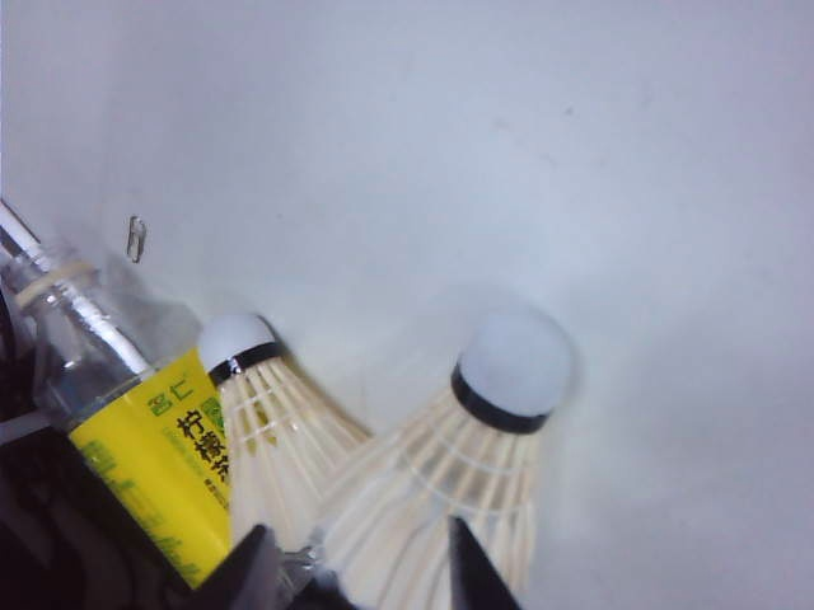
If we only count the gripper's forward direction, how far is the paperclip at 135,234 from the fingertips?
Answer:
6.3 inches
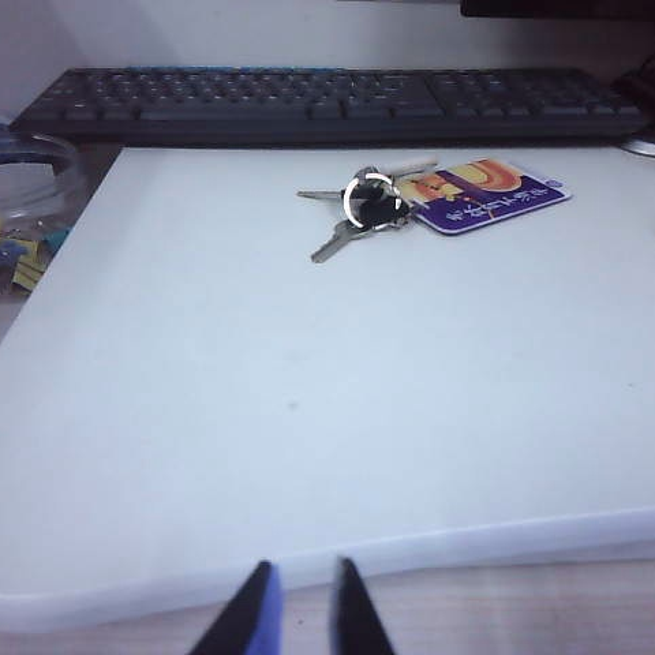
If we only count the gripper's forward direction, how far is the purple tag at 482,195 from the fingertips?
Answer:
12.2 inches
